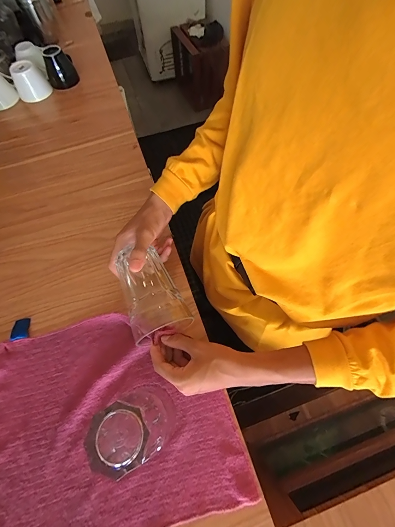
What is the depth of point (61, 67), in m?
0.656
